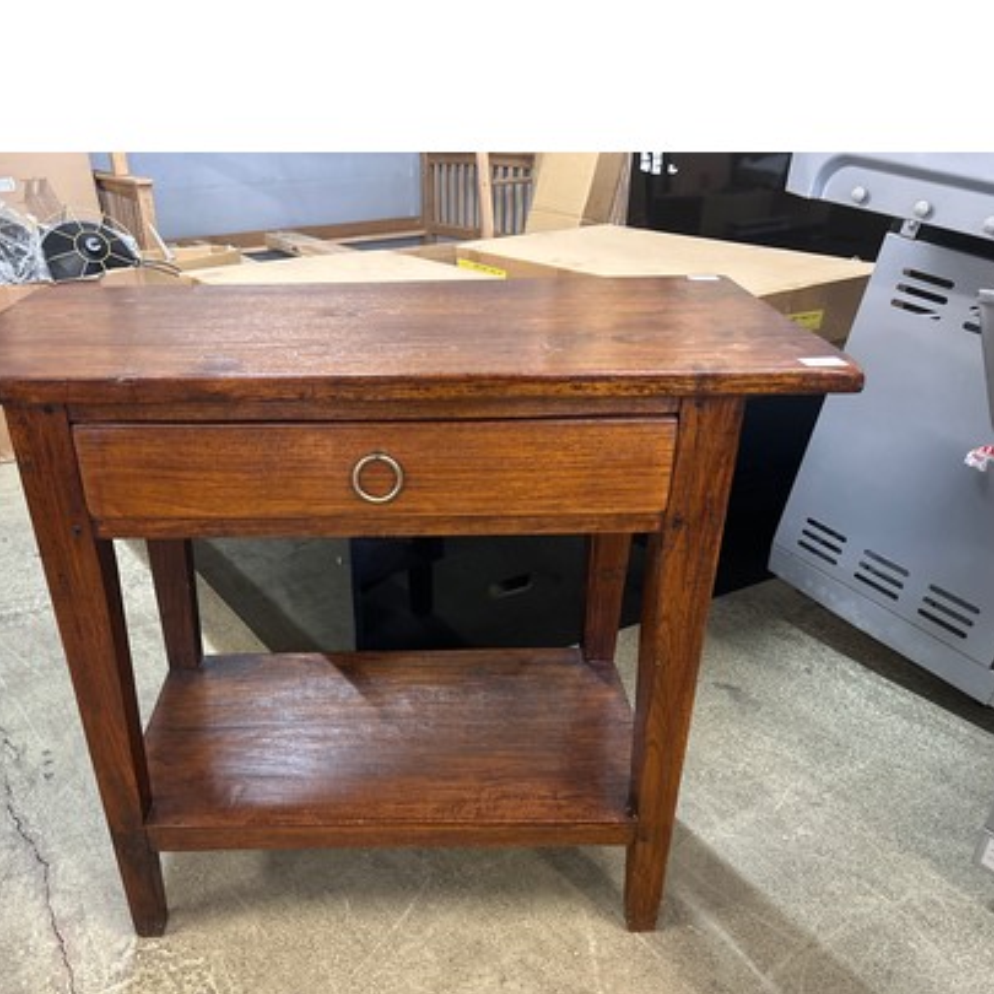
- Does the stacked cardboard box seen at x=685, y=256 fall at a range of less than 3.4 ft from the camera? True or false?
- false
- what is distance between the stacked cardboard box seen at x=685, y=256 and the drawer front seen at x=379, y=472
(in feet)
- 3.5 ft
- Quick one: depth of the spot at x=798, y=801? (in feet)
- 5.4 ft
- Give the depth of the hardwood table top seen at x=376, y=344 relative to the camera. (in feet)
- 4.0 ft
- Between the spot at x=114, y=710 and the spot at x=874, y=511, what's closest to the camera?
- the spot at x=114, y=710
- Give the depth of the wooden console table seen at x=371, y=470 relative to the camera. (in feet)
- 3.9 ft
- Is the separation between the drawer front seen at x=379, y=472 and the camera under 1.8 ft? True or false?
- false
- If I'm looking through this camera, how far away is the spot at x=857, y=651? (in feet)
- 6.4 ft
